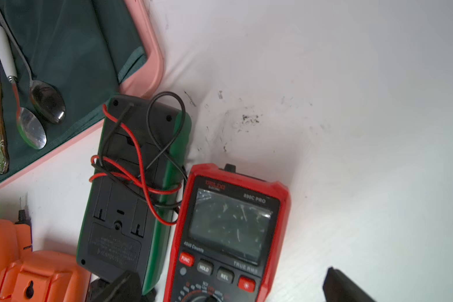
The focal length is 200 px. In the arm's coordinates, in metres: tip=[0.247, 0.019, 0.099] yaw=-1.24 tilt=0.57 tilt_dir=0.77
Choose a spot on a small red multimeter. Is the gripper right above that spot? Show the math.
Small red multimeter: pixel (232, 221)
Going straight down, the gripper lands at: (247, 248)
Offset right in the picture ~ -0.011 m
Offset up in the picture ~ 0.017 m
Picture right, in the arm's axes = (cos(yaw), sin(yaw)) = (cos(-1.24), sin(-1.24)) = (0.325, -0.946)
Picture up, in the arm's axes = (-sin(yaw), cos(yaw)) = (0.946, 0.325)
Move = offset right * picture right + offset up * picture up = -0.011 * (0.325, -0.946) + 0.017 * (0.946, 0.325) = (0.013, 0.016) m
Target = tip + move = (0.247, 0.019) + (0.013, 0.016) = (0.260, 0.035) m
Length of the move = sqrt(0.013**2 + 0.016**2) = 0.021 m
Lined up (within 0.02 m)? 0.021 >= 0.02, so no
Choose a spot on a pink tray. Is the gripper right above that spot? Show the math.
Pink tray: pixel (141, 84)
Going straight down, the gripper lands at: (247, 248)
Offset right in the picture ~ -0.128 m
Offset up in the picture ~ 0.141 m
Picture right, in the arm's axes = (cos(yaw), sin(yaw)) = (cos(-1.24), sin(-1.24)) = (0.325, -0.946)
Picture up, in the arm's axes = (-sin(yaw), cos(yaw)) = (0.946, 0.325)
Move = offset right * picture right + offset up * picture up = -0.128 * (0.325, -0.946) + 0.141 * (0.946, 0.325) = (0.092, 0.167) m
Target = tip + move = (0.247, 0.019) + (0.092, 0.167) = (0.339, 0.186) m
Length of the move = sqrt(0.092**2 + 0.167**2) = 0.191 m
Lined up (within 0.02 m)? 0.191 >= 0.02, so no
